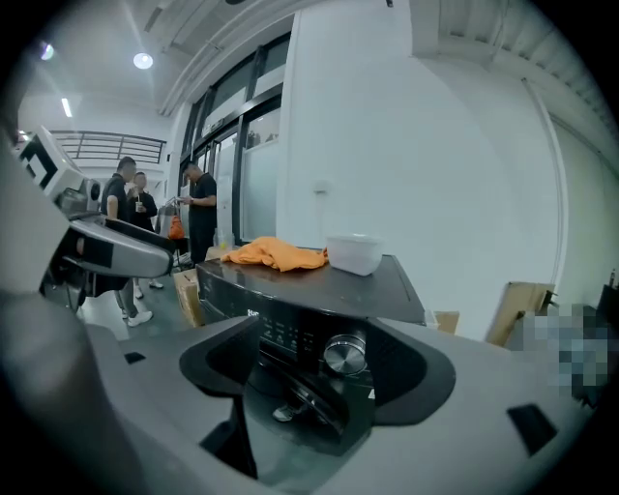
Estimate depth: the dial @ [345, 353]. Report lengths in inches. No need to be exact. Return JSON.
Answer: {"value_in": 7}
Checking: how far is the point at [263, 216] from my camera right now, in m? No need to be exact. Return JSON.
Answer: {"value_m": 1.64}
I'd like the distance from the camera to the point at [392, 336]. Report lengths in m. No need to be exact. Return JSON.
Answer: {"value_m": 0.06}
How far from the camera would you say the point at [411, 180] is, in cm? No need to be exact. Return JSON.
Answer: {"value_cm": 70}
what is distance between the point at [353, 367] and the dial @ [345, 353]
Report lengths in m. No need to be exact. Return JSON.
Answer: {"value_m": 0.03}
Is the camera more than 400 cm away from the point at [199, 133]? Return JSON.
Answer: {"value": false}
